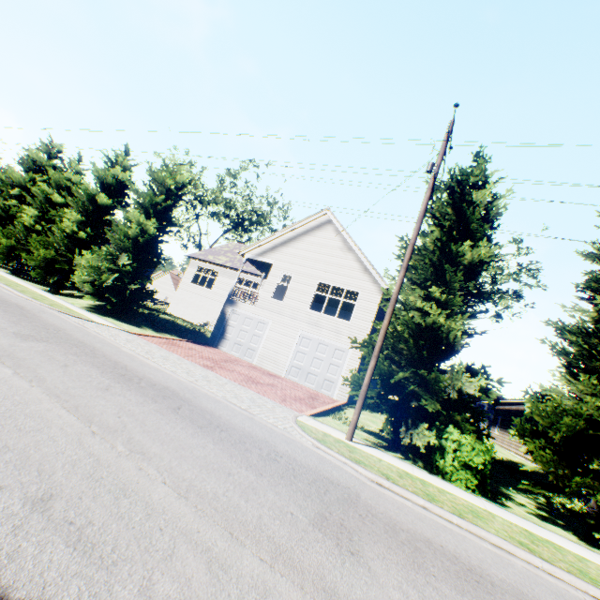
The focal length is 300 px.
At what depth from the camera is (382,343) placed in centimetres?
961

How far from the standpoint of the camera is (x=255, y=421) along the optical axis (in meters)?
7.50

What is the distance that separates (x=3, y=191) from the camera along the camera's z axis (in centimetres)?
2856

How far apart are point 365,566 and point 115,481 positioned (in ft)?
9.31

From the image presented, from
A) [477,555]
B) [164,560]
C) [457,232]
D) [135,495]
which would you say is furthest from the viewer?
[457,232]

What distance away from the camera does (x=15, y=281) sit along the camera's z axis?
17406mm

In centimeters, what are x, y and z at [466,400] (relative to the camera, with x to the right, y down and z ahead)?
(521, 316, 940)

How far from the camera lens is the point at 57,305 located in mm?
14305

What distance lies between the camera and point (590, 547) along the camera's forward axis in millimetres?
7895

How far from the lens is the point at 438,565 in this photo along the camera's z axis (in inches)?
155

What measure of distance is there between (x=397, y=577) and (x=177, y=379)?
722 centimetres

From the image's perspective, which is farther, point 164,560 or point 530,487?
point 530,487

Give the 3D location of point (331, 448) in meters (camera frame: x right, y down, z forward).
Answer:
(0.77, 3.65, 7.38)

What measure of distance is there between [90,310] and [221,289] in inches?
463

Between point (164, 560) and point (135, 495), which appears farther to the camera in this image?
point (135, 495)

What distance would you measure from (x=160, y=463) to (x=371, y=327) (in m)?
14.7

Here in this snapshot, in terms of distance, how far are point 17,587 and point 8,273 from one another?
29.0m

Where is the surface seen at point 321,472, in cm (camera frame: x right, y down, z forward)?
(40, 326, 566)

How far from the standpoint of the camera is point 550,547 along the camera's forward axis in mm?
6215

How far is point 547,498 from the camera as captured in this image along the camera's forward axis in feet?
38.7

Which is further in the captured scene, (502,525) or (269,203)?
(269,203)

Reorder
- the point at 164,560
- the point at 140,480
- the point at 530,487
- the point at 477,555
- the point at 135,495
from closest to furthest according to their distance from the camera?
1. the point at 164,560
2. the point at 135,495
3. the point at 140,480
4. the point at 477,555
5. the point at 530,487

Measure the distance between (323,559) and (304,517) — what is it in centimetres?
73
